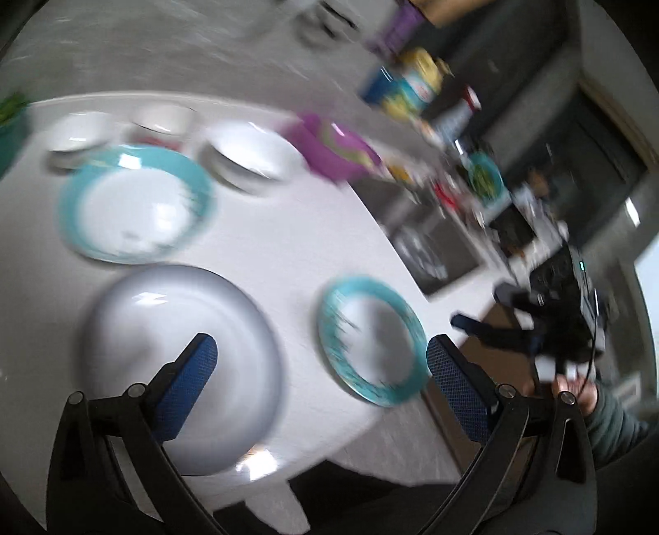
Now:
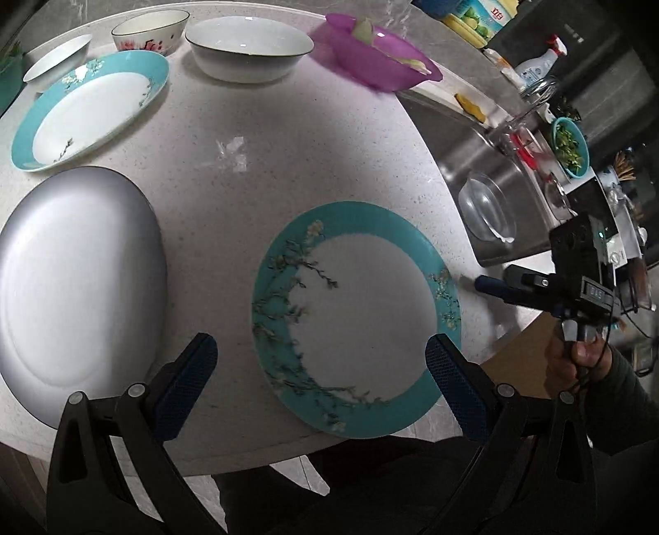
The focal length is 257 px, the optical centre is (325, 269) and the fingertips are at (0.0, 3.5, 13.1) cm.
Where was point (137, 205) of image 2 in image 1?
[236, 295]
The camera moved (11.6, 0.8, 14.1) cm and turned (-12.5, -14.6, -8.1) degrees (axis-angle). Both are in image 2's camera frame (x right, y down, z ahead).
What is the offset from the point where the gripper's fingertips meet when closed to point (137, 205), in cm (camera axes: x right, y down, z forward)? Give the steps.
Match in image 1: (236, 295)
Lens distortion: too large to triangulate
Estimated depth ≈ 16.2 cm
Right of the camera ≈ -15.2 cm
Down from the camera ≈ -5.1 cm
From the fingertips = (right, down, depth) − fingertips = (-15.2, -5.1, 16.2) − (0.0, 3.5, 13.1) = (-15.2, -8.6, 3.1) cm
Between the fingers? no
